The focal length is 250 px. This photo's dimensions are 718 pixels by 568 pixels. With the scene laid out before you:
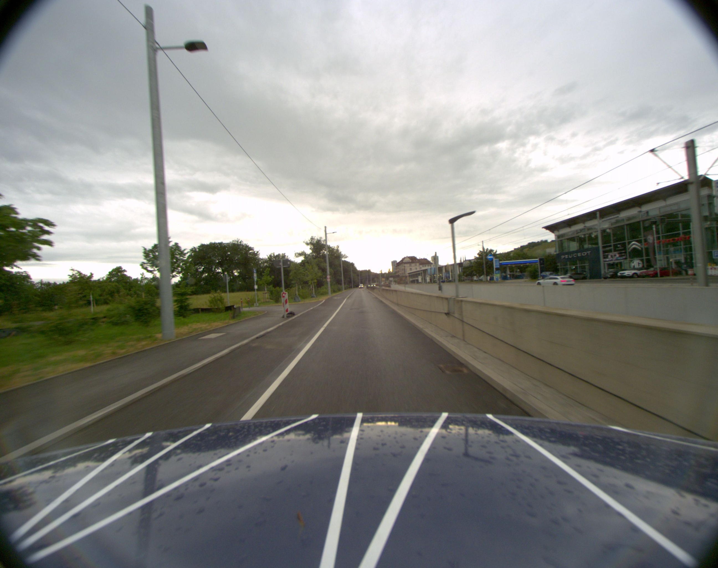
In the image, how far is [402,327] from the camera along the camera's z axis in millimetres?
9366

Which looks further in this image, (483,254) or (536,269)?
(483,254)

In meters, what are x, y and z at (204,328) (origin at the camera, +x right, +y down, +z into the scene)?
(-6.76, 1.80, 10.94)

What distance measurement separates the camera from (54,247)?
9397mm

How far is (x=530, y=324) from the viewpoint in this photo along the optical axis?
11.1 feet

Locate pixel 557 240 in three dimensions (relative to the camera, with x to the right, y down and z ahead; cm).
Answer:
(4252, -1009, 5440)

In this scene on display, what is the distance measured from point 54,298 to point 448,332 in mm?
84995

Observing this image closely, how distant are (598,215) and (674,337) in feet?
143

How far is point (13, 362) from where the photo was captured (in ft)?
21.2

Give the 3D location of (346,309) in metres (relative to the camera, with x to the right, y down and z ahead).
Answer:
(-0.89, 1.52, 16.59)

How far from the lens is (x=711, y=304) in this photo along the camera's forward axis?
840cm

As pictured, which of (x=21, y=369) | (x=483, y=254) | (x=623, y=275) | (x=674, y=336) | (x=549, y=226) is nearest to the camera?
(x=21, y=369)

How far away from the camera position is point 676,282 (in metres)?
26.4

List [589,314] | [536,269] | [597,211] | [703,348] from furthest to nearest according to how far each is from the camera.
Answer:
[536,269] → [597,211] → [589,314] → [703,348]

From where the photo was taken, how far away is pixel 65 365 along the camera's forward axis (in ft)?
19.9

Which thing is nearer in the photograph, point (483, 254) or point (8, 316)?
point (8, 316)

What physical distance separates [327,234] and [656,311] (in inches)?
1404

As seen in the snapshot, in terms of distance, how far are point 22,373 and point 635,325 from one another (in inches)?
791

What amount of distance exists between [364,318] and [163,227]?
28.4ft

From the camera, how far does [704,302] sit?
858cm

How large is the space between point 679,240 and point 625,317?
3985cm

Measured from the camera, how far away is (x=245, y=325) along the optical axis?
11.3m

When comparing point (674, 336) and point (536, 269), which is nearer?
point (674, 336)
